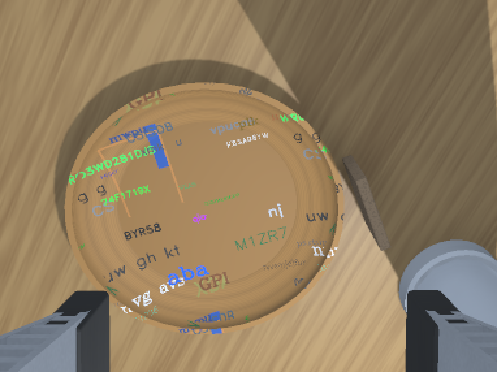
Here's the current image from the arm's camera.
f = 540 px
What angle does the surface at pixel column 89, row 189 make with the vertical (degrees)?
58°
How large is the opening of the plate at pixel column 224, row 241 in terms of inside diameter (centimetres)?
20.1cm
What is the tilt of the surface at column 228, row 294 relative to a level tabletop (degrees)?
23°
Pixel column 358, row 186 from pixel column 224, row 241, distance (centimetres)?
12.5cm
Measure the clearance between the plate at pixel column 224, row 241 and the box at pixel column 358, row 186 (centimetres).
0.7cm
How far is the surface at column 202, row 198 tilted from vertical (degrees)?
90°
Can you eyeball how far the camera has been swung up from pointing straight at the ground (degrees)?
23°
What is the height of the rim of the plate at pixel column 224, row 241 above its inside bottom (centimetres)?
1.9cm
